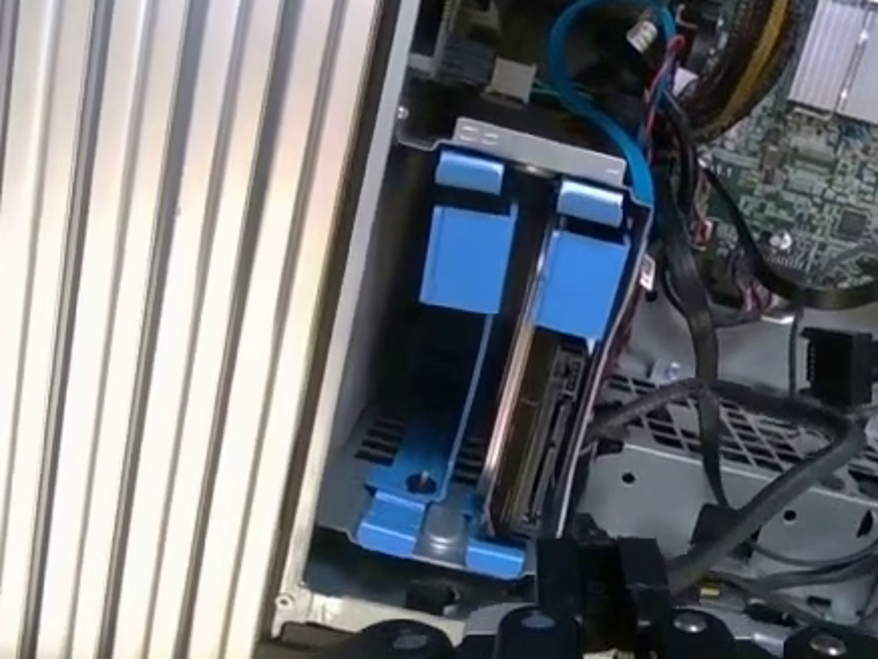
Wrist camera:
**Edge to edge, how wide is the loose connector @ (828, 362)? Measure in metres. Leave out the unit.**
0.013

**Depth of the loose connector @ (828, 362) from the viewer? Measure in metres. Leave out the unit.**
0.156

